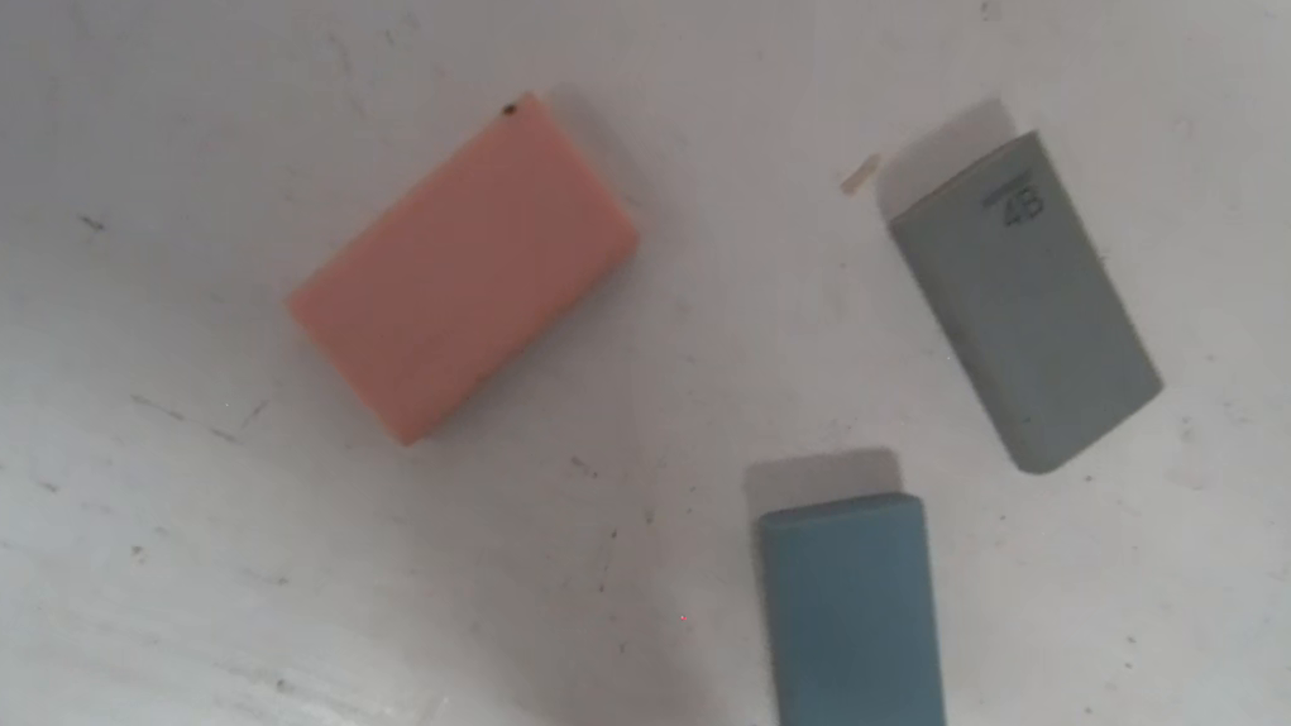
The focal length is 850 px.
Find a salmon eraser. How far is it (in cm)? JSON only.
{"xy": [431, 300], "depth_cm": 11.8}
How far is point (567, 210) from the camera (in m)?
0.120
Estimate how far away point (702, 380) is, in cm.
13.4
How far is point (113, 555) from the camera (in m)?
0.123
